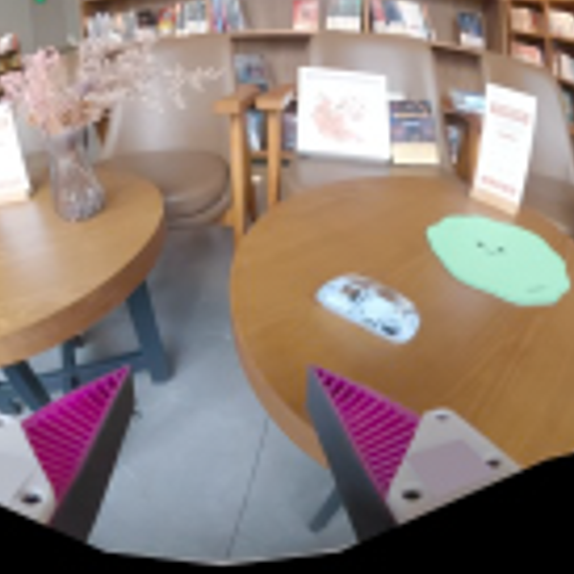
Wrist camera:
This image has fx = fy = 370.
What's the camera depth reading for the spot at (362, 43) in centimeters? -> 103.3 centimeters
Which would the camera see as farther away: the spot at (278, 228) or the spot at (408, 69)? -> the spot at (408, 69)
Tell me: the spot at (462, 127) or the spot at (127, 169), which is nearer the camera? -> the spot at (127, 169)
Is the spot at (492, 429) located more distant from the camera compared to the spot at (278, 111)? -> no
